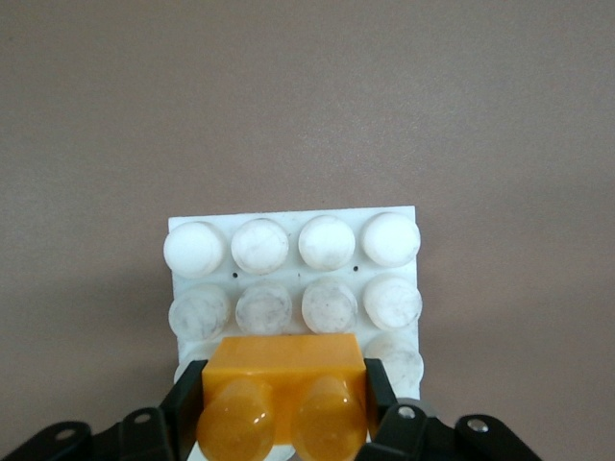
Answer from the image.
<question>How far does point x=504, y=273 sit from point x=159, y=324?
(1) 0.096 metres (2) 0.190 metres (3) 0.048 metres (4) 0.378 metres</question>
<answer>2</answer>
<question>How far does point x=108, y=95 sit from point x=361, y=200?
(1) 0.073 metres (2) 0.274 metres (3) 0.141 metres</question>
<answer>3</answer>
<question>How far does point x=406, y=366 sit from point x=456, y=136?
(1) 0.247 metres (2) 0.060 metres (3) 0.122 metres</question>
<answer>3</answer>
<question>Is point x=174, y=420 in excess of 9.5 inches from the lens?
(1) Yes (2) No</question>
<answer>2</answer>
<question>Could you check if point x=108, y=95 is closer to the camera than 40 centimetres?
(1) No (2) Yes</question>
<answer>2</answer>
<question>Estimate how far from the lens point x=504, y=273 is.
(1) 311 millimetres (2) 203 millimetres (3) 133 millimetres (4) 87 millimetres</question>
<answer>2</answer>
